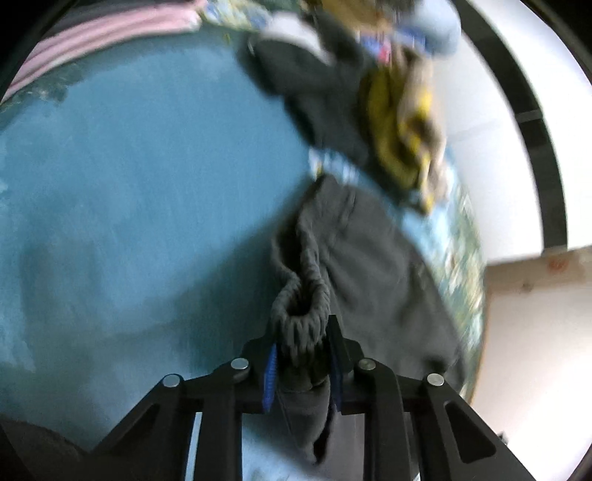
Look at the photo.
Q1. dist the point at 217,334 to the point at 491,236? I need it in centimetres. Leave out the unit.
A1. 196.6

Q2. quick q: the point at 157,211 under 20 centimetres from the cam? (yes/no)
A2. yes

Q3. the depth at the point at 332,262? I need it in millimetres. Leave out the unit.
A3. 236

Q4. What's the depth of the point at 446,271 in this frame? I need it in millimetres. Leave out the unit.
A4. 512

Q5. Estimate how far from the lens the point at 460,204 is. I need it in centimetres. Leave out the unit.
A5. 82.7

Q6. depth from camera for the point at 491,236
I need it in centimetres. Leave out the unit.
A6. 130.9

